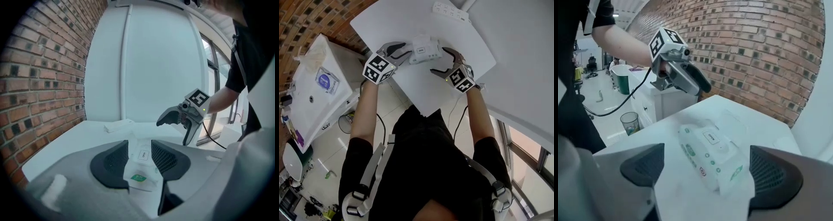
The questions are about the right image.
closest to cam between pixel x=661, y=161 and the pack at x=714, y=157?
Options: pixel x=661, y=161 | the pack at x=714, y=157
-> pixel x=661, y=161
Estimate the distance that separates the pack at x=714, y=157 and pixel x=661, y=161.
Options: 59 millimetres | 214 millimetres | 113 millimetres
-> 113 millimetres
Find the distance between pixel x=774, y=99 and the camera.
Options: 106 millimetres | 275 millimetres | 442 millimetres | 170 millimetres
-> 442 millimetres
Out of pixel x=666, y=71 and pixel x=773, y=111, which is closer in?
Options: pixel x=773, y=111 | pixel x=666, y=71
-> pixel x=666, y=71
What distance is pixel x=712, y=160 from the camera at?
Options: 79 millimetres | 40 millimetres | 299 millimetres | 153 millimetres
-> 153 millimetres
How far back from the lens is pixel x=667, y=78?
Options: 318 millimetres | 220 millimetres
-> 220 millimetres
the depth at pixel x=684, y=62?
Options: 206 millimetres | 114 millimetres
-> 206 millimetres
Tell me how far it is between pixel x=774, y=99 and pixel x=684, y=62.
Options: 1319 millimetres | 625 millimetres | 2786 millimetres
-> 625 millimetres
